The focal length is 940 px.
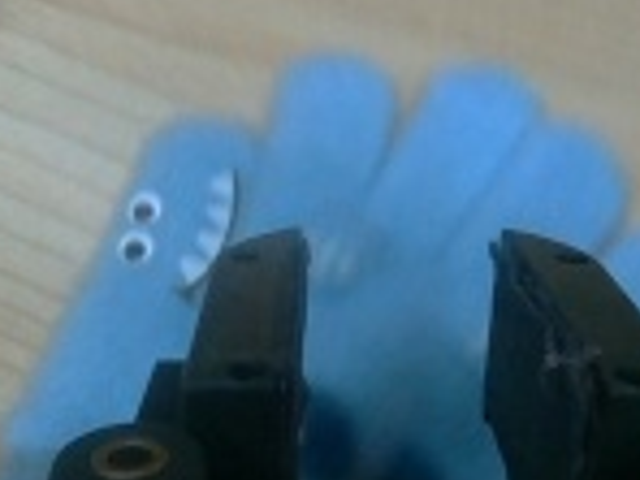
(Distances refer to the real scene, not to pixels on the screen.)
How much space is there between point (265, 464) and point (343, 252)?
0.247ft

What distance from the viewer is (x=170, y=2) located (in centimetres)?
17.6

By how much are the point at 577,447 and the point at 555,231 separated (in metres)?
0.082

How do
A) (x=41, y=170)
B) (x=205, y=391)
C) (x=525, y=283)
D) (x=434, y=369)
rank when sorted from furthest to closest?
(x=41, y=170)
(x=434, y=369)
(x=525, y=283)
(x=205, y=391)

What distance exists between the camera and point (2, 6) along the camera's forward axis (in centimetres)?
17.4

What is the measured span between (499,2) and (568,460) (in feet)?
0.391

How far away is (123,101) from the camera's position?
0.165 meters

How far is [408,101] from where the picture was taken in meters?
0.166

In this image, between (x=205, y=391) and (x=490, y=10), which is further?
(x=490, y=10)

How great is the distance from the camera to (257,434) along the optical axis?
0.074 m

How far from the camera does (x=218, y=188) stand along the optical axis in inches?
6.15

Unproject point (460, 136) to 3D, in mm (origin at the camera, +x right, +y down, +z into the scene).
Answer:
(24, -18, 162)

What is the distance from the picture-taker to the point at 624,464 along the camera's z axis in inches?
2.91

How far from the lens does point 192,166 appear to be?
15.8 cm

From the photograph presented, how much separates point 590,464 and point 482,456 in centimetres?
5.5

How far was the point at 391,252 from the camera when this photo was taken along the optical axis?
14.7cm

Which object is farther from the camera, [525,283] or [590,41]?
[590,41]

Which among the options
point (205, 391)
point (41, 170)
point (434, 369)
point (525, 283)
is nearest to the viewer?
point (205, 391)

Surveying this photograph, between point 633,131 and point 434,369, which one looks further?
point 633,131

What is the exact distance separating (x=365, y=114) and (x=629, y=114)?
4.6 cm

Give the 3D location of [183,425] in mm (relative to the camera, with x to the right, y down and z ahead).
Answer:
(-11, 15, 75)

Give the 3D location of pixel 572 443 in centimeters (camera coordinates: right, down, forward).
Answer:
(2.0, 1.6, 7.6)

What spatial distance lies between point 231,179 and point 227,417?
0.086 meters
